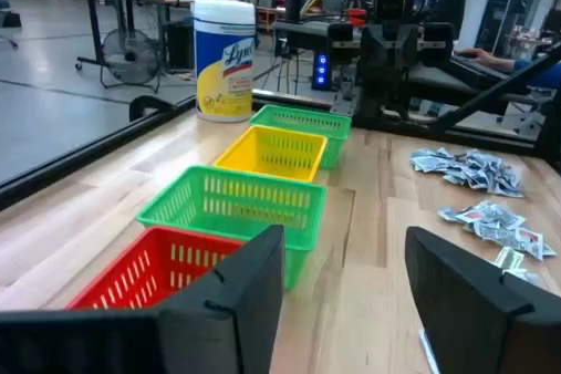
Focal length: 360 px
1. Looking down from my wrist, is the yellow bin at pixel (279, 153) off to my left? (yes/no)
Yes.
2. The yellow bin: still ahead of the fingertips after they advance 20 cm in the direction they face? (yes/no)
Yes.
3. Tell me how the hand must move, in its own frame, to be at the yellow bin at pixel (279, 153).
Left by 6.1 cm, down by 8.3 cm and forward by 38.3 cm.
